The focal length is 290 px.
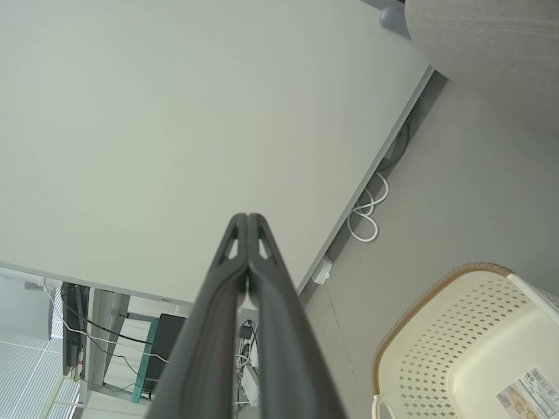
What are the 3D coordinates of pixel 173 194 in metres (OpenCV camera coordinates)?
(-0.288, -0.041, 0.746)

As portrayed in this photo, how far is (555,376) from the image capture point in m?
0.39

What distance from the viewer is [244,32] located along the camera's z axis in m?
0.58

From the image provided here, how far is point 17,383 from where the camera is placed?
1.84 meters

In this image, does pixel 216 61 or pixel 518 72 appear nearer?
pixel 518 72

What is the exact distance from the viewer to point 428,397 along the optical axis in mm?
494

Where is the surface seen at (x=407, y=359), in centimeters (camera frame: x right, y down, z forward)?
(21.6, 25.4, 49.6)

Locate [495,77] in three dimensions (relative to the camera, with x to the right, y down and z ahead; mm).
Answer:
(204, -125, 278)

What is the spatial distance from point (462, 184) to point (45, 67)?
0.92 m

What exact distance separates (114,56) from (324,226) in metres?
0.69

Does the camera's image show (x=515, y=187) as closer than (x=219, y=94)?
Yes

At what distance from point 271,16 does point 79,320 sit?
121.9cm

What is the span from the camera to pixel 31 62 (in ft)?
1.75

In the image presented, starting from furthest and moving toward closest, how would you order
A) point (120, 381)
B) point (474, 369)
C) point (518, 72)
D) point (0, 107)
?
point (120, 381), point (0, 107), point (474, 369), point (518, 72)

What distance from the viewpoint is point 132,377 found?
5.278 feet

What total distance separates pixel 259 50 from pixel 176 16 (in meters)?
0.18

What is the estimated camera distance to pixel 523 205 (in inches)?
19.70

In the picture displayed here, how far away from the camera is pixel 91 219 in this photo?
0.75 meters

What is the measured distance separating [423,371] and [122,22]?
0.87 meters

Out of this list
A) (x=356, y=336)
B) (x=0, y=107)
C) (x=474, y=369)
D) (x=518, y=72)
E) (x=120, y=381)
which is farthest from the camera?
(x=120, y=381)

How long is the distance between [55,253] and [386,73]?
103.2 centimetres

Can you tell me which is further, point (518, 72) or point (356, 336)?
point (356, 336)

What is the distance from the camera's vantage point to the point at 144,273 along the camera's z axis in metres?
0.87
